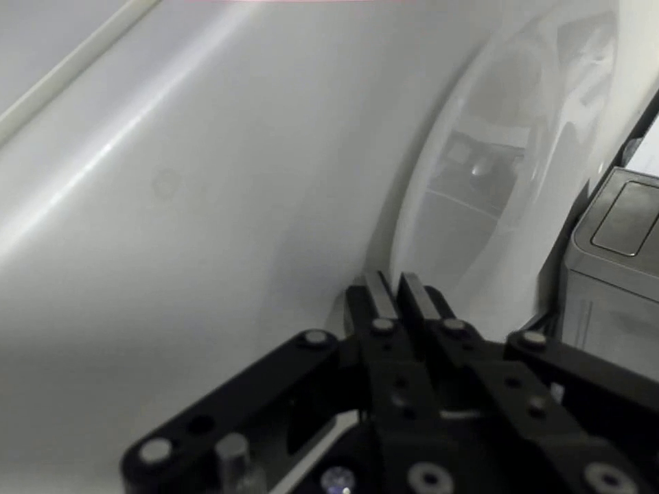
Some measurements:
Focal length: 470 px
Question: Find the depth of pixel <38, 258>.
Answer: roughly 8.5 centimetres

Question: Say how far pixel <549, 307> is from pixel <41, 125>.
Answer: roughly 40.5 centimetres

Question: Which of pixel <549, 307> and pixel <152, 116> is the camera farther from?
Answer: pixel <549, 307>

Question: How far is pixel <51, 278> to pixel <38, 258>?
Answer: roughly 0.5 centimetres

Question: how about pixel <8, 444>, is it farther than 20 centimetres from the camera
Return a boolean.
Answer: false

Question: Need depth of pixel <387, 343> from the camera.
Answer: roughly 11.9 centimetres

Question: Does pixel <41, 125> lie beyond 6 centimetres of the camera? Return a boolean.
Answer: true

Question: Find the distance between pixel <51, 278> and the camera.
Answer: roughly 8.8 centimetres

